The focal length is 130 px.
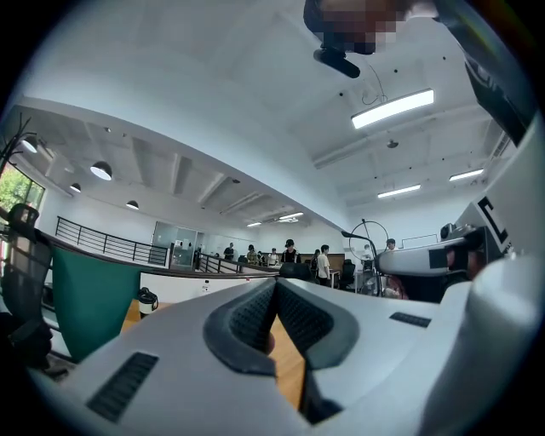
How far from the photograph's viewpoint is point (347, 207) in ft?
14.585

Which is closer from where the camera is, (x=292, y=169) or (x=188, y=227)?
(x=292, y=169)

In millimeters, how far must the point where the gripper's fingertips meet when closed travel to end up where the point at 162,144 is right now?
1588

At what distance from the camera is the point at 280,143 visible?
83.06 inches

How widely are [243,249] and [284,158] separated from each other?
4.335 m

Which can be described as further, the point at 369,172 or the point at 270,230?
the point at 270,230

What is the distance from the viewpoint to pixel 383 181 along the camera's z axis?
10.096ft

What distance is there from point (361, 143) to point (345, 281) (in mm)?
4153

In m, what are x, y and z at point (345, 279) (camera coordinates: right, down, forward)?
(2.542, 2.189, 3.878)

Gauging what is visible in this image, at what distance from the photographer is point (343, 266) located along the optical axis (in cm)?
405.5

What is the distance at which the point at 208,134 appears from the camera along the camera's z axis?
1181 mm

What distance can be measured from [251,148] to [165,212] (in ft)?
15.691

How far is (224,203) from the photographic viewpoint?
5.433 meters

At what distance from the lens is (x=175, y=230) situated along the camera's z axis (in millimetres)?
4615

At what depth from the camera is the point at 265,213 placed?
18.333 feet

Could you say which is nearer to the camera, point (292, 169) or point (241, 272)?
point (292, 169)

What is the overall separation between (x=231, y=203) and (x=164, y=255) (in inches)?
144.71

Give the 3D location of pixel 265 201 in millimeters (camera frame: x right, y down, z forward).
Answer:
(-281, -616, 4944)

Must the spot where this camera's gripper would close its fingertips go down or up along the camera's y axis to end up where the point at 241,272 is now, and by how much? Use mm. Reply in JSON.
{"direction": "down", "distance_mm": 1206}

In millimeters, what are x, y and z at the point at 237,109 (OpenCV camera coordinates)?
(-523, -1601, 1537)

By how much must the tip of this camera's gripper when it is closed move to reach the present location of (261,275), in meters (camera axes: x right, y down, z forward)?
(-0.123, 0.579, 1.208)

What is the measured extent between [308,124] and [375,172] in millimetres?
2286

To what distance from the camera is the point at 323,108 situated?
5.810 feet

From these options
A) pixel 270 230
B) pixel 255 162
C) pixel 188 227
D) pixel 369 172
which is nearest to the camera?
pixel 255 162

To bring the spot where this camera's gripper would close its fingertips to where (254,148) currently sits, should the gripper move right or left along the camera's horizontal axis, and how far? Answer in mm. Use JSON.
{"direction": "left", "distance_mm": 260}

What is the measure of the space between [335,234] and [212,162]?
4911 millimetres

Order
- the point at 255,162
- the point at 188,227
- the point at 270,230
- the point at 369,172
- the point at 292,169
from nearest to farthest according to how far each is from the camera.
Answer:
the point at 255,162
the point at 292,169
the point at 369,172
the point at 188,227
the point at 270,230
